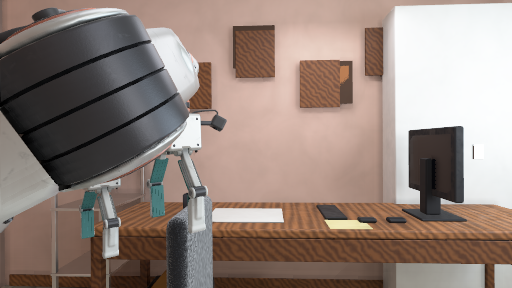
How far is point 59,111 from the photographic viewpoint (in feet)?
0.525

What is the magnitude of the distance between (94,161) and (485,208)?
99.83 inches

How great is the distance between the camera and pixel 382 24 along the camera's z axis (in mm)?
2474

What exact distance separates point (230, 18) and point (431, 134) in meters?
1.753

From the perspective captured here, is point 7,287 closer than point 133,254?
No

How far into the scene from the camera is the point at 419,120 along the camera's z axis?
222.5 centimetres

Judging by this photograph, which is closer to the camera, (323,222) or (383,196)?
(323,222)

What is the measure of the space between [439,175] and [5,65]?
1985mm

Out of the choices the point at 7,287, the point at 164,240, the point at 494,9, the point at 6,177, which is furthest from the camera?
the point at 7,287

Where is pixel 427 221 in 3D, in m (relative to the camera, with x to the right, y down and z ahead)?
(0.964, 0.436, 1.742)

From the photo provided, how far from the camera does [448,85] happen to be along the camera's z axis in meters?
2.214

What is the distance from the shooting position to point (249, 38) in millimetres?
2513

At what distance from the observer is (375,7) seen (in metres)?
2.510

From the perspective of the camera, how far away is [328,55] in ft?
8.305

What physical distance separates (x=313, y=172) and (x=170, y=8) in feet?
5.947

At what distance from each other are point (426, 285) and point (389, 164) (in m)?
0.897

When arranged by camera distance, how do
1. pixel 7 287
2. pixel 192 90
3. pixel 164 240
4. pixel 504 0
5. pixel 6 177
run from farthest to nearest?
pixel 7 287 → pixel 504 0 → pixel 164 240 → pixel 192 90 → pixel 6 177

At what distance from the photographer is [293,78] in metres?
2.547

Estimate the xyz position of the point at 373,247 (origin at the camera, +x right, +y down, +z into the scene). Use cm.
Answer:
(60.2, 53.0, 158.7)

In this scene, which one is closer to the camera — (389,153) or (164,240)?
(164,240)

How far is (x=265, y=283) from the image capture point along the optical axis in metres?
2.551

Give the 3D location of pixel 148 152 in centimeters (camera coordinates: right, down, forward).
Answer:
(-6.4, 0.5, 18.4)

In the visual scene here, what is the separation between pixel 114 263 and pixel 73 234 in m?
0.715
